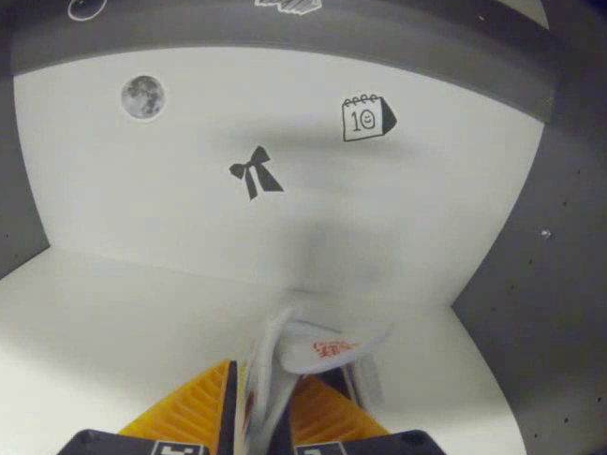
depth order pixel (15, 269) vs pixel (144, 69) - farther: Pixel (15, 269).
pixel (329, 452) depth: 60 mm.
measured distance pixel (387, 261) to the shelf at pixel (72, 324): 285 mm.
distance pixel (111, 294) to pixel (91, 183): 121 mm.
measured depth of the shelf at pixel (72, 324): 177 mm.
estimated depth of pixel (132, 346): 177 mm.
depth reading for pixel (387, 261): 269 mm.
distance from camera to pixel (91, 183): 220 mm.
